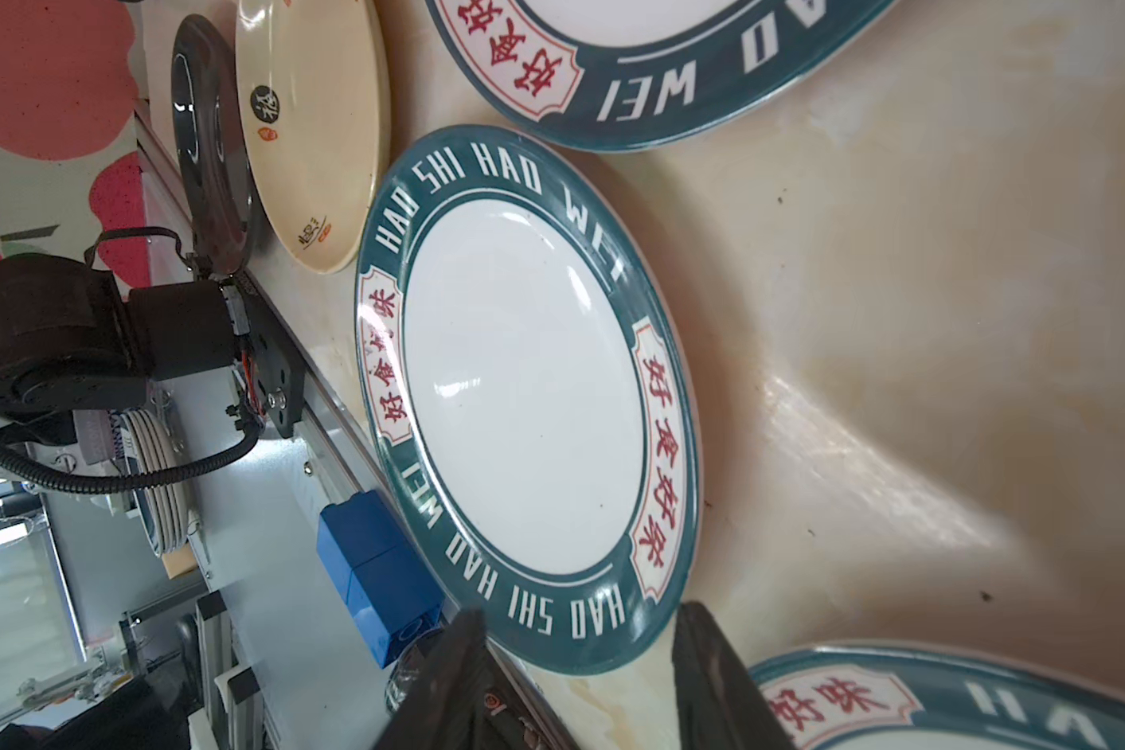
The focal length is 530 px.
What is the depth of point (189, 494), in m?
0.699
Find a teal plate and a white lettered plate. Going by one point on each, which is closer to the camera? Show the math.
Teal plate: at (630, 3), depth ~ 13.5 cm
White lettered plate: at (519, 355), depth ~ 19.1 cm
Compare the depths: 13.5 < 19.1
Closer to the camera: teal plate
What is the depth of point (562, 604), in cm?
19.0
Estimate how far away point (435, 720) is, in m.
0.067
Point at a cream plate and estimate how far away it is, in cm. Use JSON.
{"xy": [312, 80], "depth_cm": 27.2}
